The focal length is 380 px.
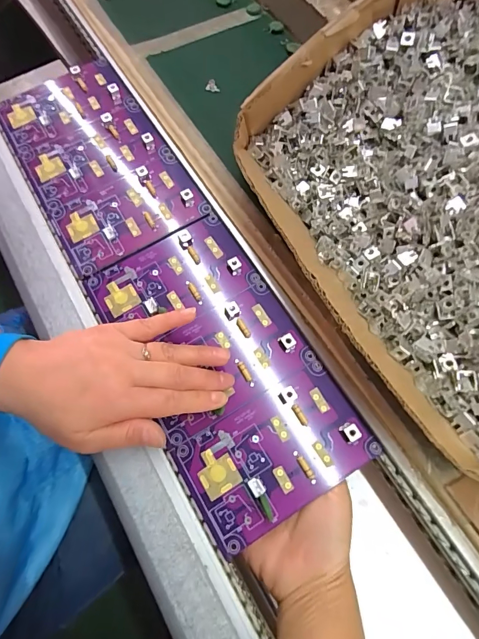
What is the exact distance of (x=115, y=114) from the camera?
0.403 meters

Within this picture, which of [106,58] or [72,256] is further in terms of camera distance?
[106,58]

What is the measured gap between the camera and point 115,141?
1.291 feet

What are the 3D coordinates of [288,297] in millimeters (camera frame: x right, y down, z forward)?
(41, -21, 342)

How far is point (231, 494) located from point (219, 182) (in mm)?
275

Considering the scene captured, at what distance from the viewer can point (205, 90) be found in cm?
41.1

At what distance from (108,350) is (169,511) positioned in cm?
12.4

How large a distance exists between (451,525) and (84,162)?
0.453 m

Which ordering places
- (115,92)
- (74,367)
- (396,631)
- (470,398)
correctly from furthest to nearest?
(115,92), (396,631), (470,398), (74,367)

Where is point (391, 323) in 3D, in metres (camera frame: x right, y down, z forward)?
(0.111, 0.001, 0.301)

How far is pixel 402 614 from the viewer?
0.332 meters

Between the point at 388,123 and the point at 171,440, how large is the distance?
326 millimetres

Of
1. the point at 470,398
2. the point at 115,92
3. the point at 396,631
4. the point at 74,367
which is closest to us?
the point at 74,367

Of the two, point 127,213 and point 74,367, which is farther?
point 127,213

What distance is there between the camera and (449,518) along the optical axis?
11.82 inches

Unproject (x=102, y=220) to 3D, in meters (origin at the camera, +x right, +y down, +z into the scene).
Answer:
(-0.137, -0.100, 0.361)

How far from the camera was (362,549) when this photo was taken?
342 mm

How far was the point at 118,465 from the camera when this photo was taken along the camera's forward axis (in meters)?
0.284

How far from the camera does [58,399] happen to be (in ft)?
0.819

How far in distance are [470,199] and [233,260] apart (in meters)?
0.187

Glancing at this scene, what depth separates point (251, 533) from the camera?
29.2 cm

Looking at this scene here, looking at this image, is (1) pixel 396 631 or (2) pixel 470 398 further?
(1) pixel 396 631

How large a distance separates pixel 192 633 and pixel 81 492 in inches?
9.76
